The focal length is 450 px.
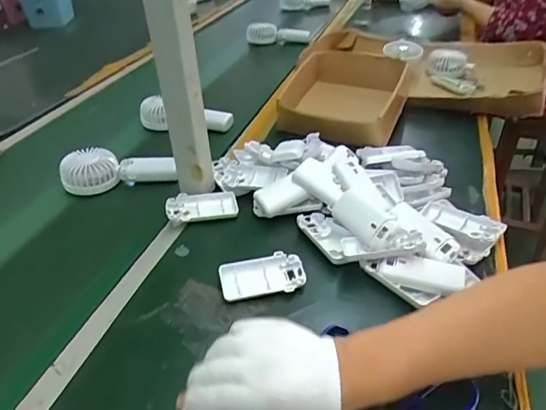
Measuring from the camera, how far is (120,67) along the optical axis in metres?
1.06

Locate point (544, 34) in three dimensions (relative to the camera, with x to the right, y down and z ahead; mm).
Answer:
(788, -494, 1315)

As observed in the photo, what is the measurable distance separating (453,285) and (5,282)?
2.074 feet

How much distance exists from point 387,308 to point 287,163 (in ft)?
0.81

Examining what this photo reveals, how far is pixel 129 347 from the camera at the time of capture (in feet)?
1.47

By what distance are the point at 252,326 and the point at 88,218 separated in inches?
16.73

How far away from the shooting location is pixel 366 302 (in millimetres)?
500

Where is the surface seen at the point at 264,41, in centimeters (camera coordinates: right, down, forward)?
(-2.2, -44.4, 123.4)

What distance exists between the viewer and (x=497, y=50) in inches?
40.75

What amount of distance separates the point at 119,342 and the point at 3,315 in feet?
1.15

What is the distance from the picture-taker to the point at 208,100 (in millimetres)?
2485

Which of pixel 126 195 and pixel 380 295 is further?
pixel 126 195

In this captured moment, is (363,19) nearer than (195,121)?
No

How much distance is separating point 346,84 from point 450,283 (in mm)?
521

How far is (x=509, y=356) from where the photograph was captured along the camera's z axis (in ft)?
1.22

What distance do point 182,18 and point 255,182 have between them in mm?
232

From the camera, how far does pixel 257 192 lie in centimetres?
60.6

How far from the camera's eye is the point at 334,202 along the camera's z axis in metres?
0.59

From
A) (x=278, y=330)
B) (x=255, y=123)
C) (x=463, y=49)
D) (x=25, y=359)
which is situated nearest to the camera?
(x=278, y=330)

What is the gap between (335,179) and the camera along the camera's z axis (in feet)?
1.94

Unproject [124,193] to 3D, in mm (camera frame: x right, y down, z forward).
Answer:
(-234, -19, 714)

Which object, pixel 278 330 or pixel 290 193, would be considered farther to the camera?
pixel 290 193

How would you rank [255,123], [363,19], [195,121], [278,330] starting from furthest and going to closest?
1. [363,19]
2. [255,123]
3. [195,121]
4. [278,330]
